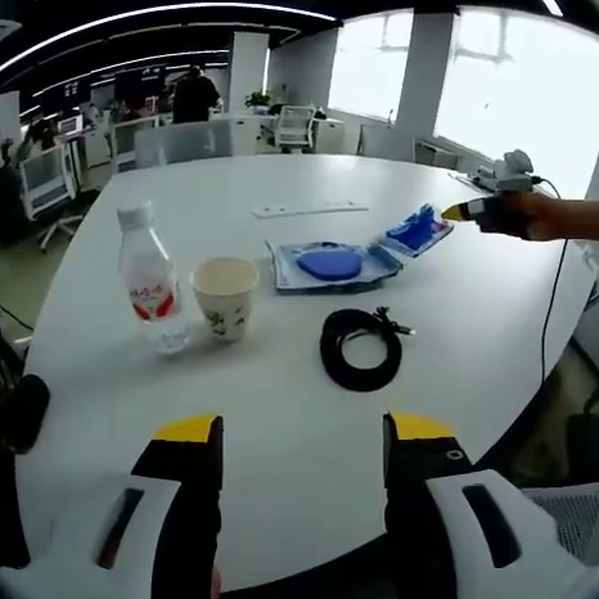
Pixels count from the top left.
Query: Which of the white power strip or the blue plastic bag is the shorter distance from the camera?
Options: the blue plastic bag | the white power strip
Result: the blue plastic bag
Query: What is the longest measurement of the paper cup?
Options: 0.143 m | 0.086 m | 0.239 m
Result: 0.086 m
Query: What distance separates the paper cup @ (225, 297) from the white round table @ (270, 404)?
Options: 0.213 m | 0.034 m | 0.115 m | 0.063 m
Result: 0.115 m
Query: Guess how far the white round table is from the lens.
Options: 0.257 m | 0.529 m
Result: 0.257 m
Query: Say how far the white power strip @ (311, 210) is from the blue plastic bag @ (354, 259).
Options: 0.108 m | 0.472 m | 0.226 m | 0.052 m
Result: 0.226 m
